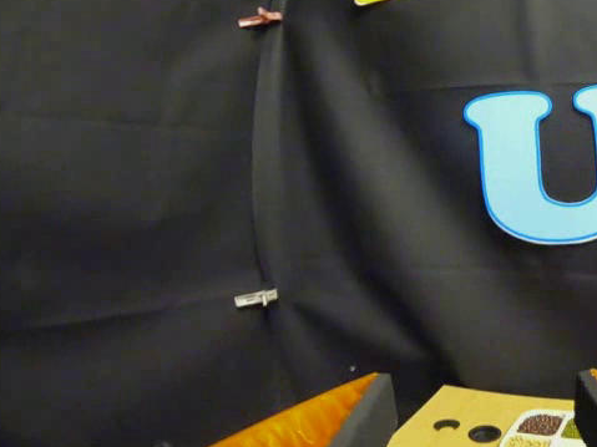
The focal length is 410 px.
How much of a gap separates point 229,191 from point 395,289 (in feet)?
1.429

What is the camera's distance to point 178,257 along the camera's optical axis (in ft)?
2.649

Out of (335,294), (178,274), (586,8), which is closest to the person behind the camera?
(586,8)

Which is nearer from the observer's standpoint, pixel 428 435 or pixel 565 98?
pixel 565 98

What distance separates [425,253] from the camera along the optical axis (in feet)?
2.408

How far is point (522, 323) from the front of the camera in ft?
2.076

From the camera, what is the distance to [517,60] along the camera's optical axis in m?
0.591

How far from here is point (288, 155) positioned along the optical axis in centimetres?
92.2

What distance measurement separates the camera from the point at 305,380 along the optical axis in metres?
0.962

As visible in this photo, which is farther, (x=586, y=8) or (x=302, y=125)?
(x=302, y=125)

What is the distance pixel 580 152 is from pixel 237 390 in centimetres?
91.5

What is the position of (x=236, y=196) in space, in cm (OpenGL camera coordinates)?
(-14.6, 6.7, -90.8)

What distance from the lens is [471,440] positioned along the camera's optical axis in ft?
1.872

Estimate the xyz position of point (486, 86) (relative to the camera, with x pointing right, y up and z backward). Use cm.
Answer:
(32.7, 29.1, -63.1)

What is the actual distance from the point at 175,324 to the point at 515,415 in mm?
693

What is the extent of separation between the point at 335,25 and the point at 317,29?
0.051m

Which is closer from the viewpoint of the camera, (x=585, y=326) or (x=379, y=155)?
(x=585, y=326)

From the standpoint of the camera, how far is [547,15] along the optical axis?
21.25 inches

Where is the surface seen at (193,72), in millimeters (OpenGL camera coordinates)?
(-263, 354, -817)

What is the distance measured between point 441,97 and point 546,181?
0.271 meters

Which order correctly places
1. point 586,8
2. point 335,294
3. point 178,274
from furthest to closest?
1. point 335,294
2. point 178,274
3. point 586,8

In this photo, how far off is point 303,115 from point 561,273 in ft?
2.208

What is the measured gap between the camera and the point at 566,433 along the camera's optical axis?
1.506 ft
